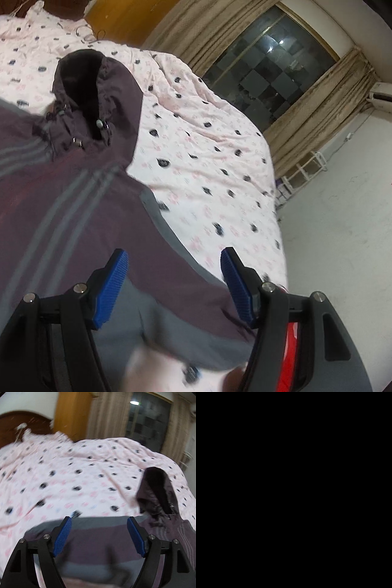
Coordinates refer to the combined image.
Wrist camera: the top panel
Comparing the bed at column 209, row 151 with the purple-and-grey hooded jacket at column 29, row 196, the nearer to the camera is the purple-and-grey hooded jacket.
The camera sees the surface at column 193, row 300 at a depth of 21.6 centimetres.
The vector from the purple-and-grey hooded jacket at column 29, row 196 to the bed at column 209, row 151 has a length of 57.2 centimetres.
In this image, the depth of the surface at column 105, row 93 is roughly 25.5 centimetres.
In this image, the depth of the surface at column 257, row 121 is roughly 192.5 centimetres.
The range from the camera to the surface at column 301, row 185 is 185.1 centimetres.
